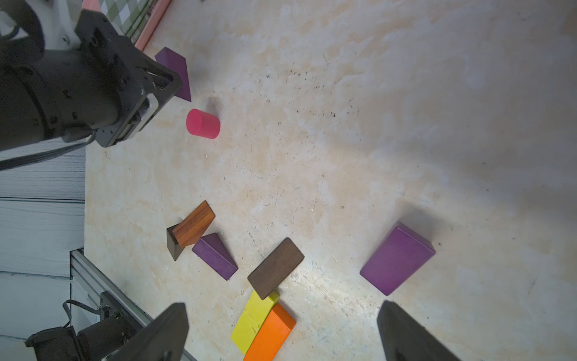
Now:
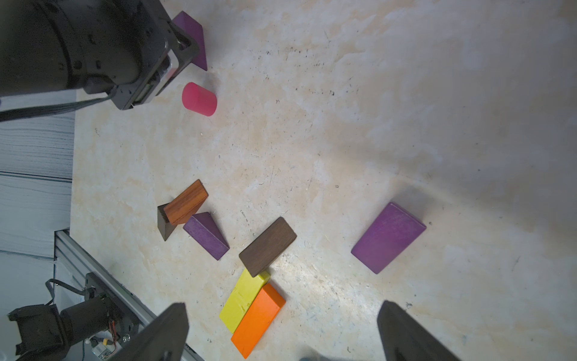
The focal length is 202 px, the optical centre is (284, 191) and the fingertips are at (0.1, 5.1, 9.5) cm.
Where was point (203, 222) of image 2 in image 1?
[211, 244]
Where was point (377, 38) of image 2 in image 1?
[375, 60]
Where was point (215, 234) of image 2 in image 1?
[223, 255]
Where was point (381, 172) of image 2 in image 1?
[387, 192]
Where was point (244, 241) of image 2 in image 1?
[252, 261]
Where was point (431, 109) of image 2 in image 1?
[434, 129]
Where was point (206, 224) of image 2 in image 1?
[214, 246]
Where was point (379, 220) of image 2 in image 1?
[387, 241]
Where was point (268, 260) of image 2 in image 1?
[276, 282]
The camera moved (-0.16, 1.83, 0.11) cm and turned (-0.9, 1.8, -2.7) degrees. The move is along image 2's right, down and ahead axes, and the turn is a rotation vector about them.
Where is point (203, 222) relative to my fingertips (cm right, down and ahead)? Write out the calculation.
Match in image 1: (211, 244)
Lens distortion: small, but non-square pixels can throw off triangulation
Estimated depth ≈ 26.7 cm
Right of the camera ≈ -10.7 cm
Down from the camera ≈ 3.7 cm
From the fingertips = (right, down, depth) − fingertips = (-10.7, 3.7, 26.7) − (0.1, 5.1, 9.5) = (-10.8, -1.4, 17.2) cm
Between the fingers? no
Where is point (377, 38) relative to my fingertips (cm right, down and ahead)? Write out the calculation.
Match in image 1: (375, 60)
Lens distortion: small, but non-square pixels can throw off triangulation
Estimated depth ≈ 17.6 cm
Right of the camera ≈ 8.1 cm
Down from the camera ≈ -12.4 cm
From the fingertips = (right, down, depth) − fingertips = (8.1, -12.4, 17.6) − (0.1, 5.1, 9.5) = (8.0, -17.5, 8.1) cm
Between the fingers? no
